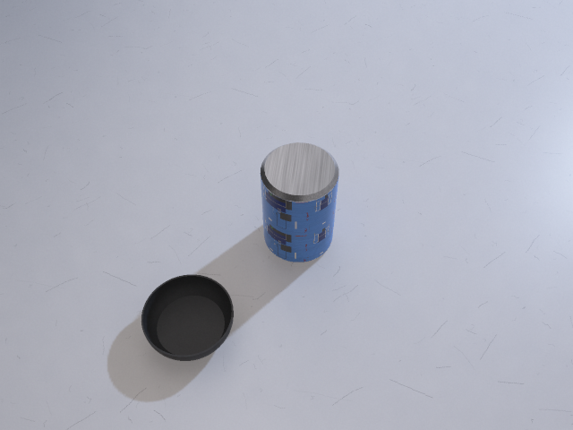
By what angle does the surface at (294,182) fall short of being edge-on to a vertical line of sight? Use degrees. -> ~90°
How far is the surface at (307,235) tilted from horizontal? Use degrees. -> ~90°
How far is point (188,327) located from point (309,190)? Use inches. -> ~7 inches
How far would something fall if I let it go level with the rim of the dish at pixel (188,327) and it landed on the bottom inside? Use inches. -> ~1 inch
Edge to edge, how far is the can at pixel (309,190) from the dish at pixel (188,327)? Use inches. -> ~3 inches
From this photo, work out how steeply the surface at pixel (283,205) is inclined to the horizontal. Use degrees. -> ~90°
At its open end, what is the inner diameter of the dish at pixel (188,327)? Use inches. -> ~3 inches
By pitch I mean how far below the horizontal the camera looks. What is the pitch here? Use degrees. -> ~53°
